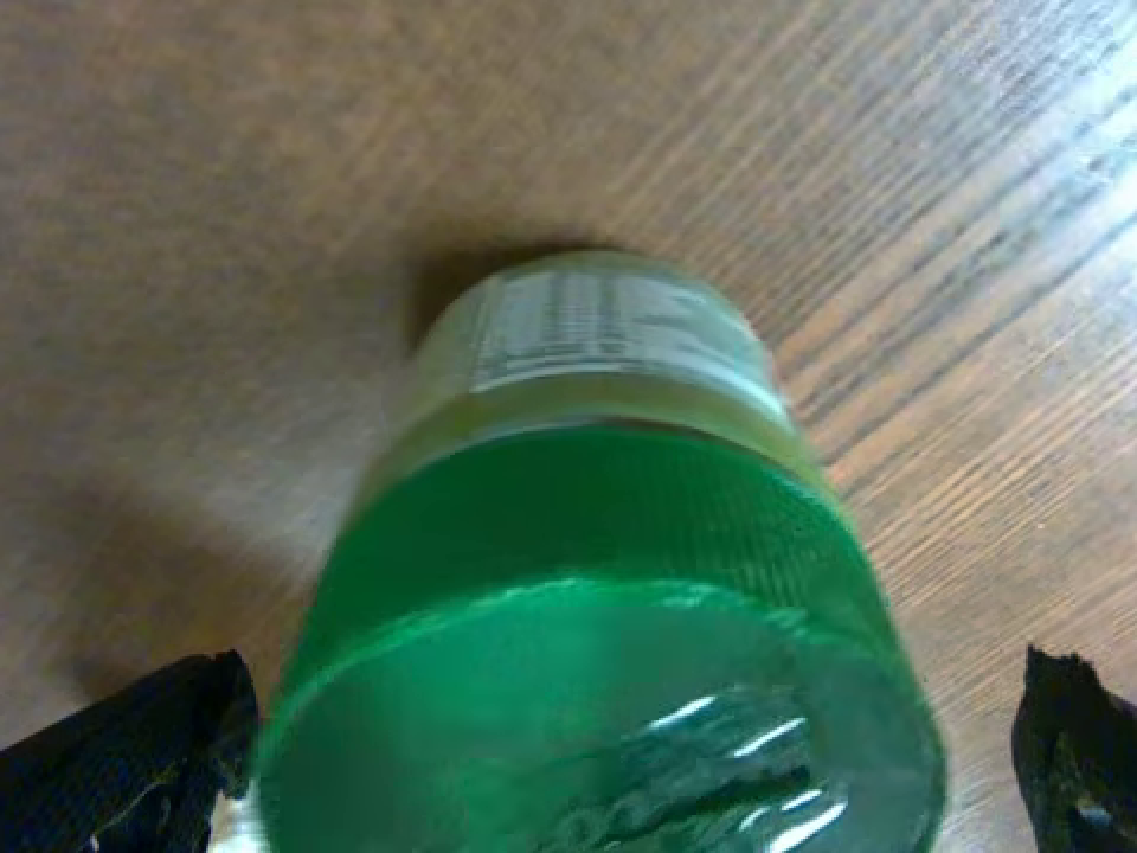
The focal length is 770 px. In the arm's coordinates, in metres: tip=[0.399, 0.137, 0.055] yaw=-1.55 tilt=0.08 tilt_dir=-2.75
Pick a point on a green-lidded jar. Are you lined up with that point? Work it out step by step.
Green-lidded jar: pixel (602, 674)
Where the gripper would land: (605, 447)
Offset right in the picture ≈ -0.001 m
Offset up in the picture ≈ 0.028 m (as if seen from straight overhead; perspective puts the point's pixel below the landing spot)
Picture right, in the arm's axes = (cos(yaw), sin(yaw)) = (cos(-1.55), sin(-1.55)) = (0.021, -1.000)
Picture up, in the arm's axes = (-sin(yaw), cos(yaw)) = (1.000, 0.021)
Move = offset right · picture right + offset up · picture up = -0.001 · (0.021, -1.000) + 0.028 · (1.000, 0.021) = (0.028, 0.002) m
Goal = tip + move = (0.399, 0.137) + (0.028, 0.002) = (0.427, 0.139) m
Distance to move = √(0.028² + 0.002²) = 0.028 m
Lined up (within 0.02 m)? 0.028 ≥ 0.02, so no
